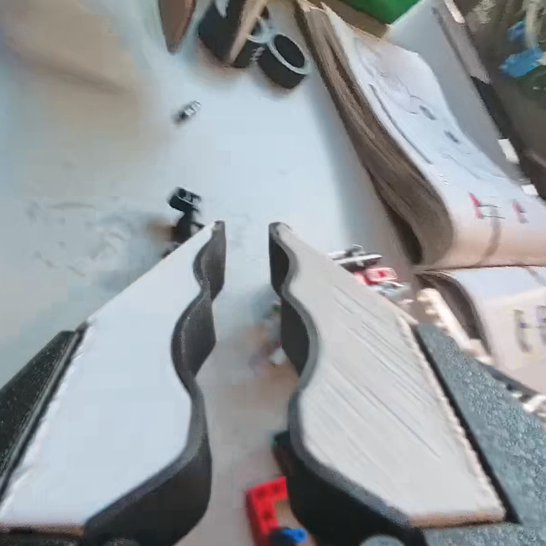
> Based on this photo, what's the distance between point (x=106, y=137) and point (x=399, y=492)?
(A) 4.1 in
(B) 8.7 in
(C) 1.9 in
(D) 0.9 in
(B)
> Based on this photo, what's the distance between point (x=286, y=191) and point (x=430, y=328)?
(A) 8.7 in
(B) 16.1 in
(A)
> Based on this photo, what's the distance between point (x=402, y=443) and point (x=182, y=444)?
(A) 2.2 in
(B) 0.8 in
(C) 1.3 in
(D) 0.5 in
(C)
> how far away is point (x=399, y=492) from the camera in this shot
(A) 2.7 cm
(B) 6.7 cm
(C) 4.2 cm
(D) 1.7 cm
(B)
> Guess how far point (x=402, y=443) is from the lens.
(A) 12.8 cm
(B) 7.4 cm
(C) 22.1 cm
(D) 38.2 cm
(B)
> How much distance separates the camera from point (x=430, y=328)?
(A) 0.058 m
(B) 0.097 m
(B)
